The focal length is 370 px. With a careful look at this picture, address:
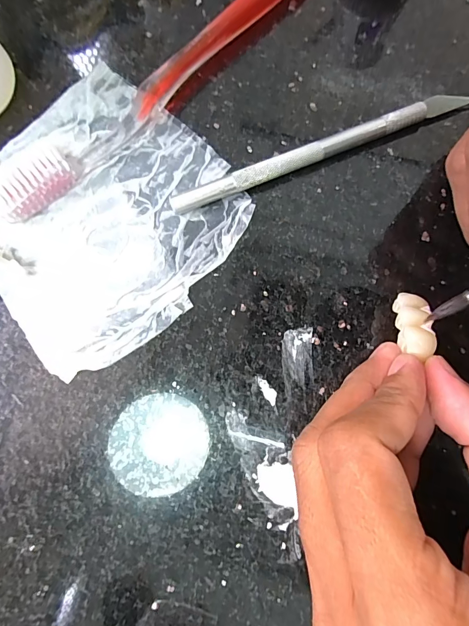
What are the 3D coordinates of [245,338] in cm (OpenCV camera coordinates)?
(0.5, 1.0, 14.9)

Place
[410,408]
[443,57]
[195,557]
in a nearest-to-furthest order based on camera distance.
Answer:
1. [410,408]
2. [195,557]
3. [443,57]

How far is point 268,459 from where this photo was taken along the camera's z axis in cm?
14.1

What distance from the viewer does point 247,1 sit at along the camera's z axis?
6.43 inches

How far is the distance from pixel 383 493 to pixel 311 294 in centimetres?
8.3

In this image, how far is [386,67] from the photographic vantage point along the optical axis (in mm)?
163

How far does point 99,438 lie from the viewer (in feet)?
0.481

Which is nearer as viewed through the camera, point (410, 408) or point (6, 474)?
point (410, 408)

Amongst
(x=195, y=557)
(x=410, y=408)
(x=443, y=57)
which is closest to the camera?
(x=410, y=408)

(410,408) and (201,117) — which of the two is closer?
(410,408)

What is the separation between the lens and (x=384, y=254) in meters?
0.149

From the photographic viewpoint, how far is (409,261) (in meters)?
0.148

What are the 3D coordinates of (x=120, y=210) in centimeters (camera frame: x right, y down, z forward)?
(-4.9, -4.5, 16.2)

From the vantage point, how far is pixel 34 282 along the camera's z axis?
0.159 m

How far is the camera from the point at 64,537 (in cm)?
14.2

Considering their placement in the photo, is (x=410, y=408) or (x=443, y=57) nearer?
(x=410, y=408)

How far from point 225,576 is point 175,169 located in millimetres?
162

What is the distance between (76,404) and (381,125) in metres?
0.171

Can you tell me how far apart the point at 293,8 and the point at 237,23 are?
32 millimetres

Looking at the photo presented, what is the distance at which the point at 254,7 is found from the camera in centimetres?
16.6

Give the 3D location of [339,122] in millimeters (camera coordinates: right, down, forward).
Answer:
(47, -86, 161)

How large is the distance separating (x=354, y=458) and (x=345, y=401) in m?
0.029
